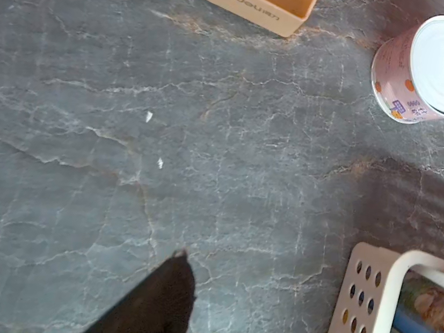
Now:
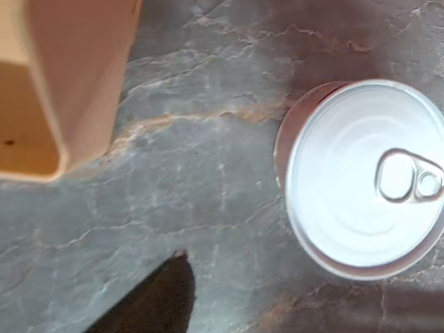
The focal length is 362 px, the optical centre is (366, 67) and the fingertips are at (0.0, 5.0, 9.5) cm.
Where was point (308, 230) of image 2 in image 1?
[416, 84]
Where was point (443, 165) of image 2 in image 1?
out of view
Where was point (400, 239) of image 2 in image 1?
out of view
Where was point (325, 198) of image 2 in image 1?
[425, 68]
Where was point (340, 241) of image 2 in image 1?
[430, 94]
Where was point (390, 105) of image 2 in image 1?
out of view
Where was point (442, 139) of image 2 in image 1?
out of view
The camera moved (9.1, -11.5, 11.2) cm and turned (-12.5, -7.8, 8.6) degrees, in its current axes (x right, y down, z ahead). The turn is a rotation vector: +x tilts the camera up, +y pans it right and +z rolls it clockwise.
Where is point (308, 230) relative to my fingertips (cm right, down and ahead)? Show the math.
Match in image 1: (416, 84)
Lens distortion: small
With the camera's turn undone = (416, 84) rotated by (12.5, 7.8, -8.6) degrees = (465, -8)
Parallax in y = -8 - 230 = -238 px
Pixels from centre = -8 - 67 = -75 px
Depth = (focal length * move down - pixels from centre * move ahead) / parallax = (362 * (-11.5) - (-75) * 11.2) / (-238) = (-4163 - (-840)) / (-238) = -3323 / (-238) = 14.0 cm
Right of the camera ~ -2.2 cm
Down from the camera ~ 5.9 cm
Offset = (right, down, depth) - fingertips = (-2.2, 5.9, 14.0) - (0.0, 5.0, 9.5) = (-2.2, 0.9, 4.5) cm
Between the fingers? no
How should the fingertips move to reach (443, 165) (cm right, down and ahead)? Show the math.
Match in image 1: out of view, so can't triangulate
Depth by eye ~ 16.0 cm
Right of the camera ~ 3.4 cm
Down from the camera ~ 4.1 cm
Offset = (right, down, depth) - fingertips = (3.4, 4.1, 16.0) - (0.0, 5.0, 9.5) = (3.4, -0.9, 6.5) cm
Between the fingers? no
